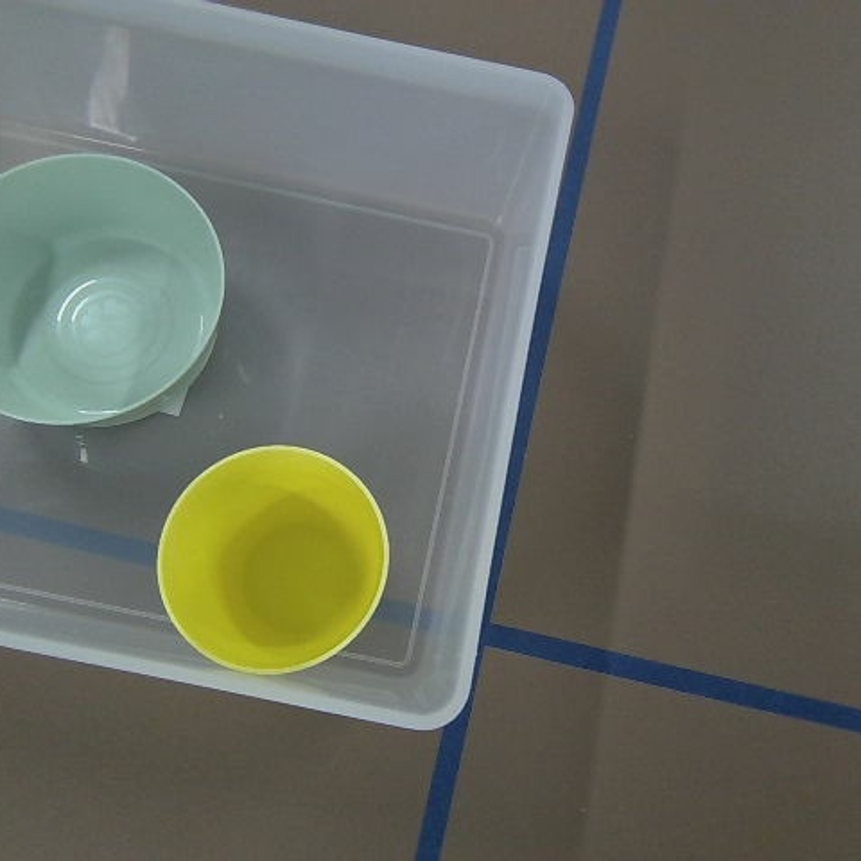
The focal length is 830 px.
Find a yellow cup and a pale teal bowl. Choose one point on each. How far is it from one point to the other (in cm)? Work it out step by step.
Yellow cup: at (273, 542), depth ≈ 36.1 cm
Pale teal bowl: at (74, 278), depth ≈ 38.5 cm
Difference across the image ≈ 15.3 cm
Depth difference = 38.5 - 36.1 = 2.4 cm
Distance = sqrt(difference across the image^2 + depth difference^2) = sqrt(15.3^2 + 2.4^2) = 15.5 cm
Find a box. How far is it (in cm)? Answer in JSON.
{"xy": [372, 178], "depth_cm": 39.4}
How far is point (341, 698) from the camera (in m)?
0.268
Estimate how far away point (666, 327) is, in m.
0.404
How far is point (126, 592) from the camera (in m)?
0.354
